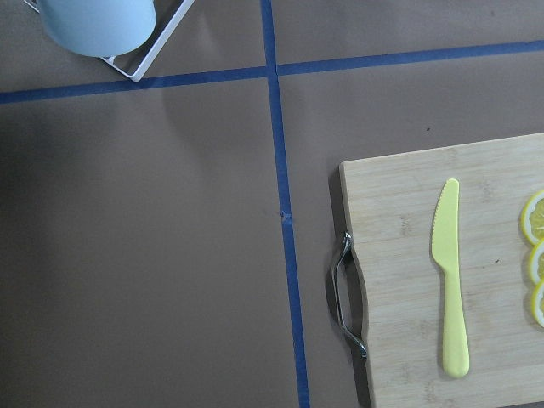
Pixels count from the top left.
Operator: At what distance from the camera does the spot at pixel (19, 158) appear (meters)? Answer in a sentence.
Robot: The spot at pixel (19, 158) lies at roughly 0.360 m from the camera.
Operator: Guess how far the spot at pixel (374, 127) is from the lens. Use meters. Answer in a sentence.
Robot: The z-distance from the camera to the spot at pixel (374, 127) is 0.362 m.
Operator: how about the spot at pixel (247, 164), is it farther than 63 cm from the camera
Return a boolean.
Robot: False
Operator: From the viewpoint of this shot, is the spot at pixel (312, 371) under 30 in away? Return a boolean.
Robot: True
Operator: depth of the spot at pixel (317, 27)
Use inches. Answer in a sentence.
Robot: The distance between the lens and the spot at pixel (317, 27) is 14.2 in.
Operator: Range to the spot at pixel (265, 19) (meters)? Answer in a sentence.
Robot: The camera sees the spot at pixel (265, 19) at a depth of 0.360 m.
